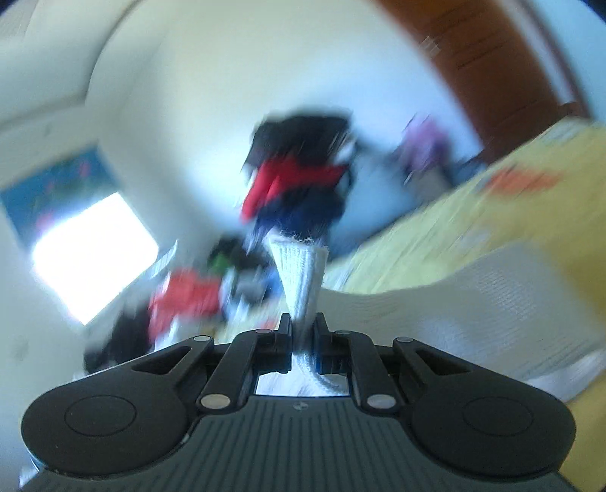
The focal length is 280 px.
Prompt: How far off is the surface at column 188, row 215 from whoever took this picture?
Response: 111.1 inches

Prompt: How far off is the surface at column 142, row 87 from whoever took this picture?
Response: 85.4 inches

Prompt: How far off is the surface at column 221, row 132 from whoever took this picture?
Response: 87.9 inches

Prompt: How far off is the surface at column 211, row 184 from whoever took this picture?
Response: 100.4 inches

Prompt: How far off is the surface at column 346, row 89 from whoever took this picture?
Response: 69.7 inches

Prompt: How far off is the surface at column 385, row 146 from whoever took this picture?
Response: 75.1 inches

